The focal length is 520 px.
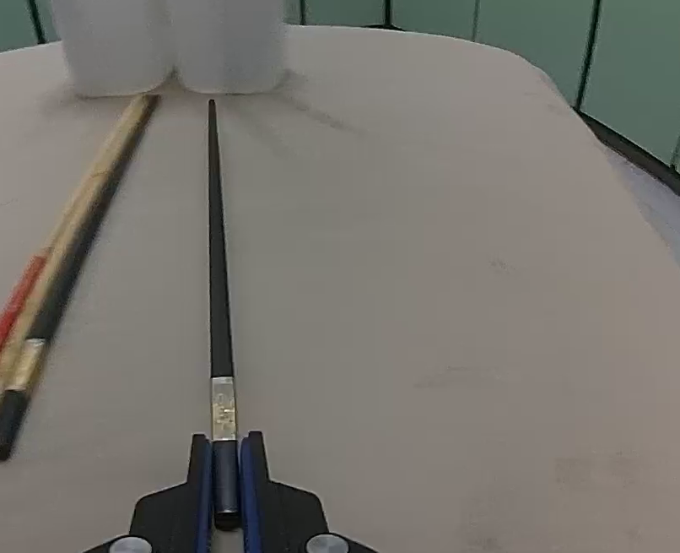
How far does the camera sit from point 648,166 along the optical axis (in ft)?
4.485

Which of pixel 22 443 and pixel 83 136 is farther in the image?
pixel 83 136

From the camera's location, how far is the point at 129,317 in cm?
15.9

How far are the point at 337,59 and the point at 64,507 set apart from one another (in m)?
0.332

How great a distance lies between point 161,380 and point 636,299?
0.176 meters

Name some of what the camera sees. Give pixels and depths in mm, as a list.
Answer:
- table [129,332]: 154 mm
- separate black chopstick [218,248]: 181 mm

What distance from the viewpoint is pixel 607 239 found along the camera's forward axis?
0.208 metres

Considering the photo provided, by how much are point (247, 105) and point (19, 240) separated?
0.494 ft

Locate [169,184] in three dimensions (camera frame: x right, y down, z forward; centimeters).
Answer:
(-7.4, -4.2, 21.9)

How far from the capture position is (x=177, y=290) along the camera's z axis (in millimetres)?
169

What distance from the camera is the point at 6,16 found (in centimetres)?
117.3

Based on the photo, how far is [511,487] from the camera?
123 mm

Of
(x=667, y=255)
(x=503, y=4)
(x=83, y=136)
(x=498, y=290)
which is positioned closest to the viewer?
(x=498, y=290)

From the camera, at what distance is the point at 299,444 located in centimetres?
13.0

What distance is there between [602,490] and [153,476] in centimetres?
12.3

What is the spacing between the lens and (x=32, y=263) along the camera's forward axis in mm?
172

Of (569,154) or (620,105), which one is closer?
(569,154)

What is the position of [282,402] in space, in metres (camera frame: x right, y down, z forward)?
(-0.015, 0.034, 0.139)
